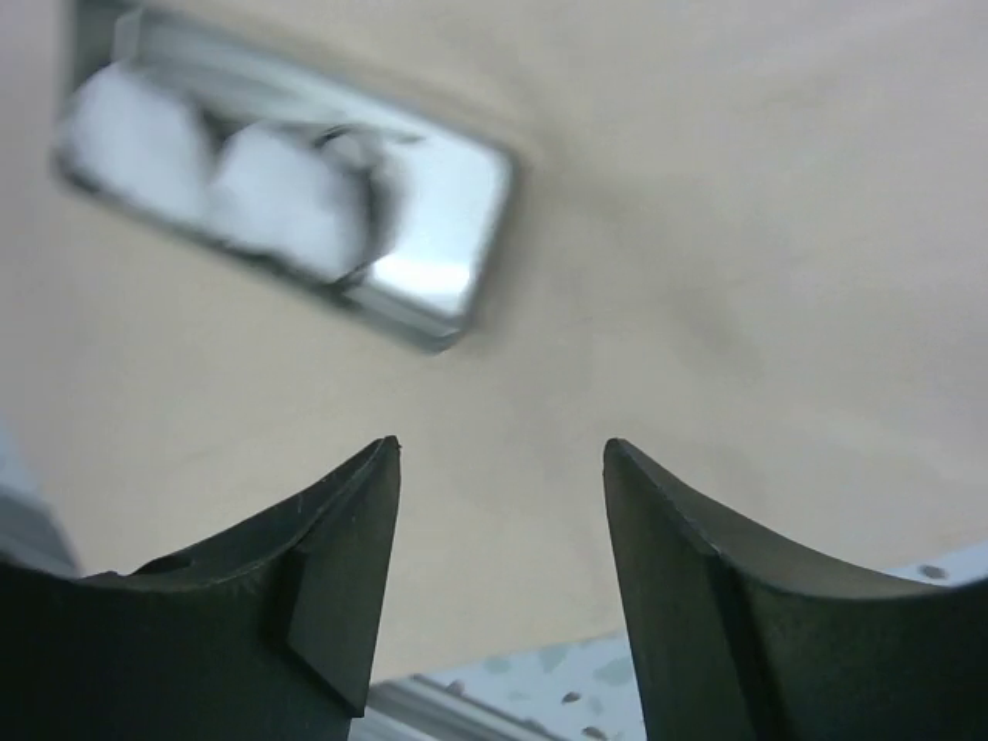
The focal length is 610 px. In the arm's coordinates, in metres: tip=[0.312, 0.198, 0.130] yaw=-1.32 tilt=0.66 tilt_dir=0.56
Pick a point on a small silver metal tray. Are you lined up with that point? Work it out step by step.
Small silver metal tray: pixel (451, 178)
Spot straight below the gripper: (566, 353)
Gap right in the image ≈ -0.050 m
Gap up in the image ≈ 0.074 m
Image right, in the arm's axes = (cos(yaw), sin(yaw)) = (cos(-1.32), sin(-1.32)) = (0.248, -0.969)
Image up, in the arm's axes = (-sin(yaw), cos(yaw)) = (0.969, 0.248)
Move = gap right * image right + gap up * image up = -0.050 * (0.248, -0.969) + 0.074 * (0.969, 0.248) = (0.059, 0.067) m
New position = tip + move = (0.312, 0.198) + (0.059, 0.067) = (0.371, 0.265) m
Length of the move = sqrt(0.059^2 + 0.067^2) = 0.089 m
Lined up (within 0.02 m)? 0.089 >= 0.02, so no
